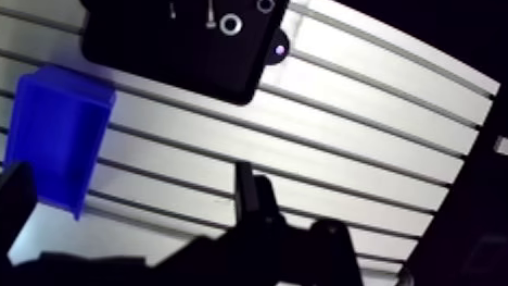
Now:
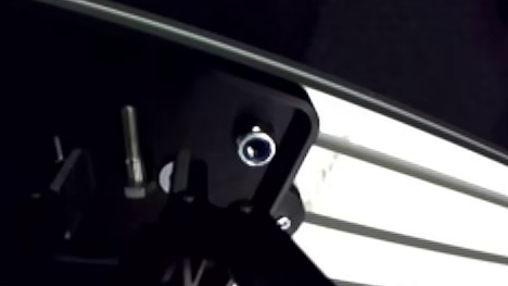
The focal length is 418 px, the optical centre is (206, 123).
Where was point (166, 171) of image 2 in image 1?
[223, 19]
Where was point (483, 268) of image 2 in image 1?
[406, 104]
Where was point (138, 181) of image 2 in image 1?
[211, 20]
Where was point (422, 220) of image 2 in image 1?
[355, 58]
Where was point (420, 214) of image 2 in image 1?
[353, 55]
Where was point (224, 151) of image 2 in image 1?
[250, 10]
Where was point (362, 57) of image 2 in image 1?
hidden
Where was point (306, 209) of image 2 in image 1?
[291, 46]
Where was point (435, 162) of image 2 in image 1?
[354, 22]
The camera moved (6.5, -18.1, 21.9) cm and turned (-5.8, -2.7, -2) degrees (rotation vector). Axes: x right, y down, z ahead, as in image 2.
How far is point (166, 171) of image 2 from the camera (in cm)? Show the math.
Match in image 1: (223, 19)
Lens distortion: small
With the camera's turn undone = (223, 19) rotated by (5.8, 2.7, 2) degrees = (248, -27)
Shift in y = -27 - 171 = -198 px
Pixels from centre = -27 - 123 = -150 px
Depth = (focal length * move down - pixels from centre * move ahead) / shift = (418 * (-18.1) - (-150) * 21.9) / (-198) = (-7565.8 - (-3285)) / (-198) = -4280.8 / (-198) = 21.6 cm
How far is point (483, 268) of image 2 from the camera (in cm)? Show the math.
Match in image 1: (406, 104)
Lens distortion: too large to triangulate
Depth ≈ 26.5 cm
